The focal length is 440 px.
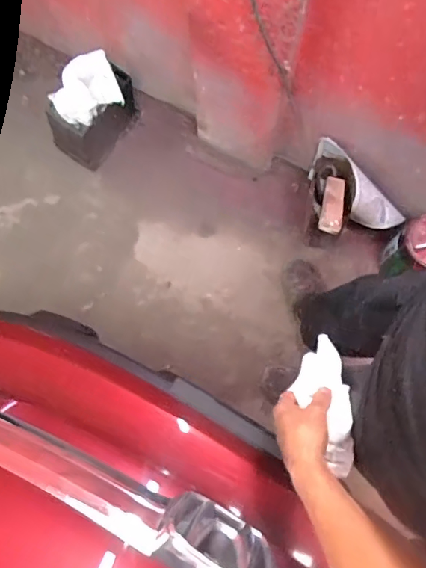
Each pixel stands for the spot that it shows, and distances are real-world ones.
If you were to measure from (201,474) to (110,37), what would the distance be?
3.918ft

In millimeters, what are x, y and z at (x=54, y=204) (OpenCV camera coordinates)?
(-506, -253, 1411)

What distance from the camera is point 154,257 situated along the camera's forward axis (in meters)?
1.368

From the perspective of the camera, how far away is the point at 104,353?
768 millimetres

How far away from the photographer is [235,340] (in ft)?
4.352

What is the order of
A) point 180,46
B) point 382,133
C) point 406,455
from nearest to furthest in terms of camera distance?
1. point 406,455
2. point 382,133
3. point 180,46

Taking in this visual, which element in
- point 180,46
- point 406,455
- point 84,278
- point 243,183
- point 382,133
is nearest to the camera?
point 406,455

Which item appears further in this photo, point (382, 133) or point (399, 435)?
point (382, 133)

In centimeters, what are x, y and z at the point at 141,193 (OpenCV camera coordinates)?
(-22.8, -29.0, 141.5)

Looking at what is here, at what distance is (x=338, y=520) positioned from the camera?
1.358 feet

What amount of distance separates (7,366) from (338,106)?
86.8 centimetres

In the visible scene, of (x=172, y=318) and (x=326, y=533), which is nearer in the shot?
(x=326, y=533)

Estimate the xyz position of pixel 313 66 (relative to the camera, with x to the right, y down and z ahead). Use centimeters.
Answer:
(21.1, -45.5, 92.9)

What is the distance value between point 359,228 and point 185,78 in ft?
2.196

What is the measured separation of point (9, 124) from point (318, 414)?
1390mm

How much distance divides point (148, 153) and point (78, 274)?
44.7cm

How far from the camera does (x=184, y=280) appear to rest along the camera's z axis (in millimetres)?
1348

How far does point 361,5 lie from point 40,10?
993mm

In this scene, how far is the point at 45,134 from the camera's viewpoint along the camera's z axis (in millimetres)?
1458

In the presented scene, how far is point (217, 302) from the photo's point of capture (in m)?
1.350

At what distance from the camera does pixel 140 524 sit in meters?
0.447

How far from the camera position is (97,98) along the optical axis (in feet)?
3.888
